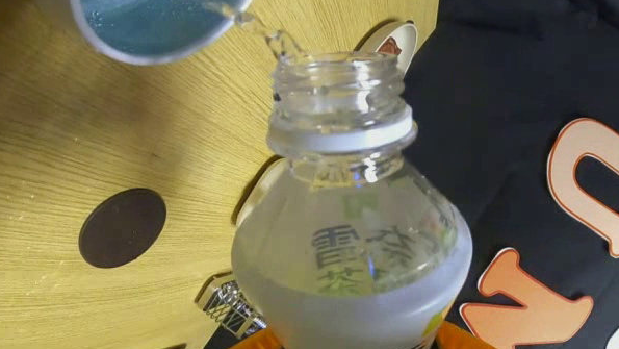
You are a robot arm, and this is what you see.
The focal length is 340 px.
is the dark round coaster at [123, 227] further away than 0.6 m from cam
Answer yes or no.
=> no
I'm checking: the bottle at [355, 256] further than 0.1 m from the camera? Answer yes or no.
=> no
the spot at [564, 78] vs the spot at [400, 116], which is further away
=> It's the spot at [564, 78].
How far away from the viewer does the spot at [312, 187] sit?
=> 0.078 m, roughly.
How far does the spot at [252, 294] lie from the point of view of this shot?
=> Close to 0.081 m.
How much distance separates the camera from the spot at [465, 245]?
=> Depth: 0.078 m.
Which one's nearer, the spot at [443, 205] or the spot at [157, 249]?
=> Pretty sure it's the spot at [443, 205].
